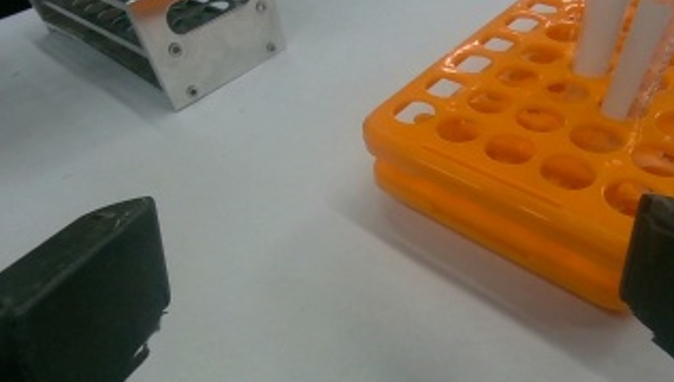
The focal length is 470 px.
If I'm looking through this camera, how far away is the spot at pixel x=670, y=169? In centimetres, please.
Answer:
15.2
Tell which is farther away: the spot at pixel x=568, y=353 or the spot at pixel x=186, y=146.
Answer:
spot at pixel x=186, y=146
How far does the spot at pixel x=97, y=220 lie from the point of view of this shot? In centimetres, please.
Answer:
7.9
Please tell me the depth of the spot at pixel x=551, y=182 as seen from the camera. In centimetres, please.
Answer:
16.0
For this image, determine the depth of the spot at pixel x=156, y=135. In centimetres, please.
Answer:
30.6
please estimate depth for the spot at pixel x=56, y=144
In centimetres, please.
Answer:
31.8
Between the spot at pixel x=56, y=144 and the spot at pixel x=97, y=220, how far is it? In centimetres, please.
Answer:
28.2
